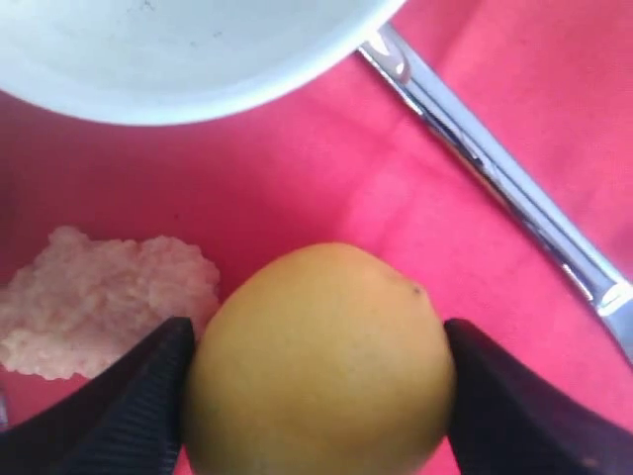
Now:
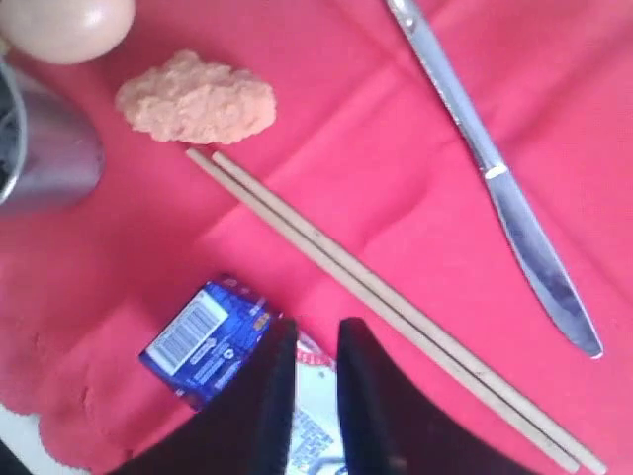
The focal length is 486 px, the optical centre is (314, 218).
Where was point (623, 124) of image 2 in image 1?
out of view
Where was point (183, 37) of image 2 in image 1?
[63, 199]
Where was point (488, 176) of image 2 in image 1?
[604, 311]
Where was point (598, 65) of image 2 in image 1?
out of view
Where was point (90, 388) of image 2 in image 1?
out of view
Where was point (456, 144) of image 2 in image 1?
[537, 263]
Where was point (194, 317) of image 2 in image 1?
out of view
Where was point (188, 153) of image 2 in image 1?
hidden
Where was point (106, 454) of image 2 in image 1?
out of view
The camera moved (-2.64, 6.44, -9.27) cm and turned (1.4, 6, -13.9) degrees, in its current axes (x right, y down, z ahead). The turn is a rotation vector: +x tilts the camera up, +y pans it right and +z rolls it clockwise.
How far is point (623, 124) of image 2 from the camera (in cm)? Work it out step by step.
Match in image 1: out of view, so can't triangulate
Estimated depth ≈ 23.2 cm
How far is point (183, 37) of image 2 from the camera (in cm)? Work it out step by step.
Match in image 1: (63, 199)
Lens distortion: small
Corrected for the turn = (63, 199) rotated by (-1.4, -6, 13.9) degrees = (7, 140)
Parallax in x = 7 − 183 = -176 px
Pixels from centre = 7 − 314 = -307 px
Depth = (focal length × move right − pixels from centre × move ahead) ÷ parallax = (486 × (-2.64) − (-307) × (-9.27)) ÷ (-176) = (-1283.04 − 2845.89) ÷ (-176) = -4128.93 ÷ (-176) = 23.5 cm
